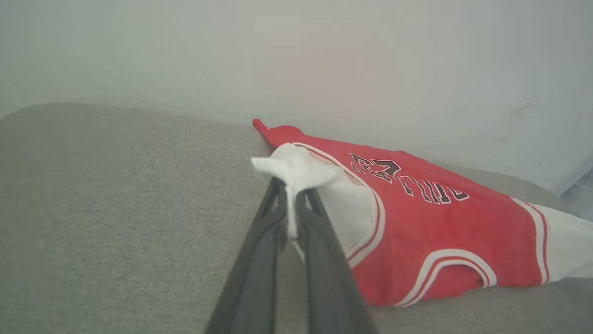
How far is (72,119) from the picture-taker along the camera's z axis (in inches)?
13.35

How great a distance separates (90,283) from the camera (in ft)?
0.595

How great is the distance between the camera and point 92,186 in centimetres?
24.9

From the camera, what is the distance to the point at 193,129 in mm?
387

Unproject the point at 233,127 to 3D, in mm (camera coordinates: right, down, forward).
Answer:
(-109, -68, 418)

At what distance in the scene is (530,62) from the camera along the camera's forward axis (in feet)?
1.862

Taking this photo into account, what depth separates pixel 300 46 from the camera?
51.5cm

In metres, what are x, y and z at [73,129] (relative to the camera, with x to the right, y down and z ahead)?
(-0.303, -0.050, 0.319)

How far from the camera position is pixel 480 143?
717 millimetres

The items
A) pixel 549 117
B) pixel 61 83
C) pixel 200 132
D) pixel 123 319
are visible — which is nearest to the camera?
pixel 123 319

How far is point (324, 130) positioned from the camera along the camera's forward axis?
2.132 feet

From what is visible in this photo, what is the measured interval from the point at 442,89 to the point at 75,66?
0.862 meters

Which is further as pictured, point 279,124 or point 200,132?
point 279,124

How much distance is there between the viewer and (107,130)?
1.089 ft

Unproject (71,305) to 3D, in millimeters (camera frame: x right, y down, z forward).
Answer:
(-164, 101, 168)

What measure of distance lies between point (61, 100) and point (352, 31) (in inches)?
27.30

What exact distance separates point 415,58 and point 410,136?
21.9 cm

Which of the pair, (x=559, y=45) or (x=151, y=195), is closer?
(x=151, y=195)

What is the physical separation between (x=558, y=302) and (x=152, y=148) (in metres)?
0.548

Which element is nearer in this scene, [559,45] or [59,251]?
[59,251]

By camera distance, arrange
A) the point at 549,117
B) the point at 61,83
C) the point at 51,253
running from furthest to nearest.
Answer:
the point at 549,117
the point at 61,83
the point at 51,253

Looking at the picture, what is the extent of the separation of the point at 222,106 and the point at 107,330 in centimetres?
50.3

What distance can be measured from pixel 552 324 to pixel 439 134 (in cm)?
53.3
